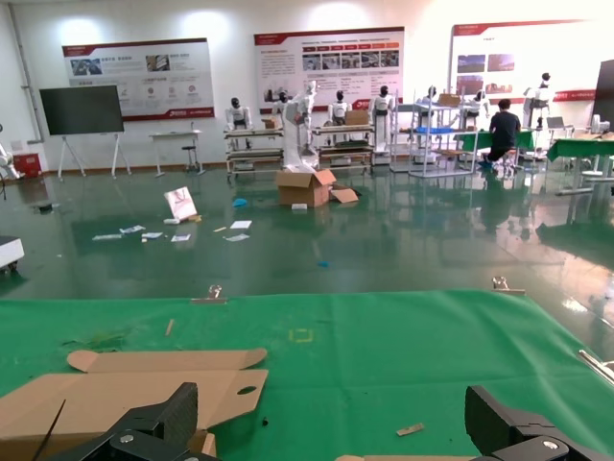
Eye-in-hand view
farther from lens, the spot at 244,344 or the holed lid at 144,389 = the spot at 244,344
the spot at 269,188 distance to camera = 5.86 m
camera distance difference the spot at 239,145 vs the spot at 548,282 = 4.28 m
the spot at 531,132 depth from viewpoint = 6.20 m
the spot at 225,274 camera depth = 3.02 m
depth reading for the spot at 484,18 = 6.56 m
